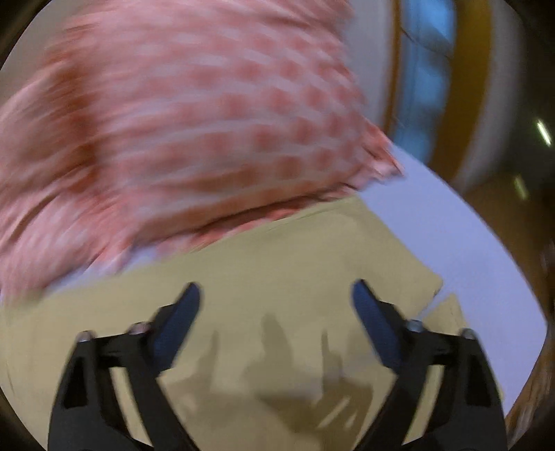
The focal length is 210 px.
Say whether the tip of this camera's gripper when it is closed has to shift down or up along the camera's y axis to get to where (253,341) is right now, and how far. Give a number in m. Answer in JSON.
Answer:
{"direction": "down", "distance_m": 0.069}

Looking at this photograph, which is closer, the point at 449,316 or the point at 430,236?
the point at 449,316

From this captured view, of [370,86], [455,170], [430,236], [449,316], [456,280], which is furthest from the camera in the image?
[455,170]

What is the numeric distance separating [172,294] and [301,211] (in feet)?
0.599

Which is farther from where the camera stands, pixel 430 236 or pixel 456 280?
pixel 430 236

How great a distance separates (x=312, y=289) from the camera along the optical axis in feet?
0.673

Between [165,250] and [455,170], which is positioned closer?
[165,250]

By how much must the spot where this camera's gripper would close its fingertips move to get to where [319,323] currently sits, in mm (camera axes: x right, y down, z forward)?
(38, 54, 51)

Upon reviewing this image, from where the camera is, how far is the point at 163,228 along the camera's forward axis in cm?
24.6

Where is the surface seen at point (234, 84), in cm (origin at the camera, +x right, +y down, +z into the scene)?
(-4.4, -14.3, 18.0)

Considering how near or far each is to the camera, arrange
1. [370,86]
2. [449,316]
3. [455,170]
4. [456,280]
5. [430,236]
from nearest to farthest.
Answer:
[449,316] → [456,280] → [430,236] → [370,86] → [455,170]

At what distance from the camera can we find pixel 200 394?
5.23 inches

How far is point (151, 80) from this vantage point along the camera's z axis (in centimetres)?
16.2

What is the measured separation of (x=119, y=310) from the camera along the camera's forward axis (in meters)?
0.182

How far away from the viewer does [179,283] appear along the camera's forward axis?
0.681ft

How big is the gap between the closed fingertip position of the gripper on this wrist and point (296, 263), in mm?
100

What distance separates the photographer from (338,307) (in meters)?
0.189

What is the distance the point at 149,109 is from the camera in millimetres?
177

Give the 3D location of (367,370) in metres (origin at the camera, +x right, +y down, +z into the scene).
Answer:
(0.078, 0.127, 0.144)

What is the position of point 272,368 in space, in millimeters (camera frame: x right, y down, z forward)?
(-4, 123, 155)

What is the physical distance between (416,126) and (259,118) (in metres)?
1.362

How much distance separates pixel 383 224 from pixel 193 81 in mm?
276

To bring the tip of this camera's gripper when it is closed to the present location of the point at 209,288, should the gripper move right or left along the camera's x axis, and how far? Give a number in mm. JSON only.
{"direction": "left", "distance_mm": 73}

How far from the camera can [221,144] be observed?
0.207 metres

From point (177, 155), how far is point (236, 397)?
0.244 meters

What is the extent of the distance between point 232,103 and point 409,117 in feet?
4.145

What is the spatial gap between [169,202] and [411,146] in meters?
1.492
